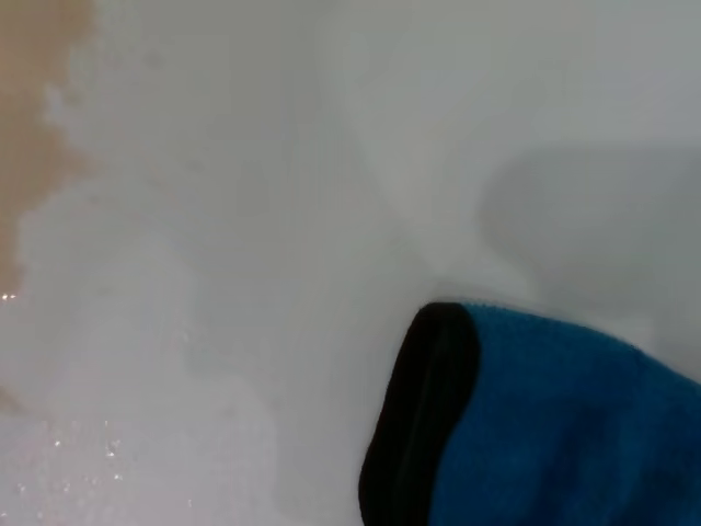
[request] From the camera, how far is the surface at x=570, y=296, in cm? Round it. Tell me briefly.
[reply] From where the picture was taken, the surface at x=570, y=296 is about 21 cm away.
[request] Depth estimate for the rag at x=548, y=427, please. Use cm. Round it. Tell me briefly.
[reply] The rag at x=548, y=427 sits 19 cm from the camera.
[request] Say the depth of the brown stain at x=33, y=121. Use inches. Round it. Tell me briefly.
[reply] From where the picture was taken, the brown stain at x=33, y=121 is about 8 in away.
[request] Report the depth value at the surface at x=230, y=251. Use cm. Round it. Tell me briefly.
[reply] The surface at x=230, y=251 has a depth from the camera of 20 cm.
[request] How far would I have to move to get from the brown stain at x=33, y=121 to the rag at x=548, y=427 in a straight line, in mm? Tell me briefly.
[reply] The 3D distance between the brown stain at x=33, y=121 and the rag at x=548, y=427 comes to 178 mm.
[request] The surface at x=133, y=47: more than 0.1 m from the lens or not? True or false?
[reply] True
